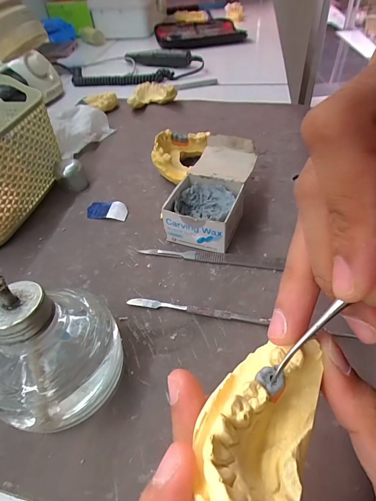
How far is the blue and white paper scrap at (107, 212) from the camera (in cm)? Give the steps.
Edges: (87, 208), (128, 212)
Physical span ≈ 4.0 cm
Span in pixels = sqrt((128 - 87)^2 + (212 - 208)^2) = 41 px
Focal length ≈ 310 px
Depth = focal length * physical span / span in pixels = 310 * 4.0 / 41 = 30.2 cm
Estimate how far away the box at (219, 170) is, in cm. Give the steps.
Edges: (221, 135), (192, 248)
Physical span ≈ 10.6 cm
Span in pixels = sqrt((221 - 192)^2 + (248 - 135)^2) = 117 px
Depth = focal length * physical span / span in pixels = 310 * 10.6 / 117 = 28.1 cm
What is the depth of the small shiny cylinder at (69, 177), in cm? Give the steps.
Edges: (55, 176), (87, 176)
Physical span ≈ 3.4 cm
Span in pixels = 87 - 55 = 32 px
Depth = focal length * physical span / span in pixels = 310 * 3.4 / 32 = 32.9 cm
